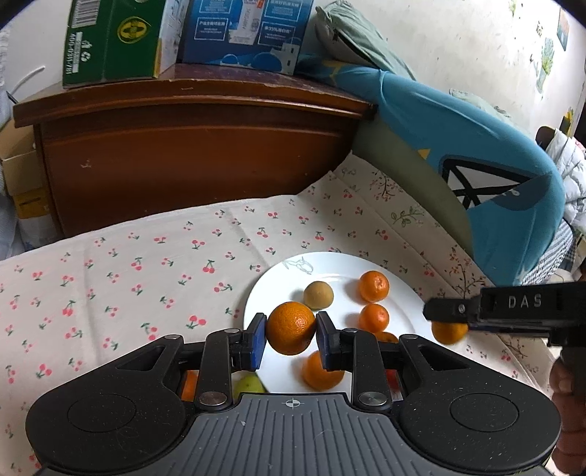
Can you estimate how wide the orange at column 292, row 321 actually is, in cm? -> 2.6
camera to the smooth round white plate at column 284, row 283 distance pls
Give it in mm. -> 272
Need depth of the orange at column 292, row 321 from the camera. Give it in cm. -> 13.9
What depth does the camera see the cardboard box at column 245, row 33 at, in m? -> 0.396
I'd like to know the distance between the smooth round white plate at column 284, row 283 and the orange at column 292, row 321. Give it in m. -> 0.133
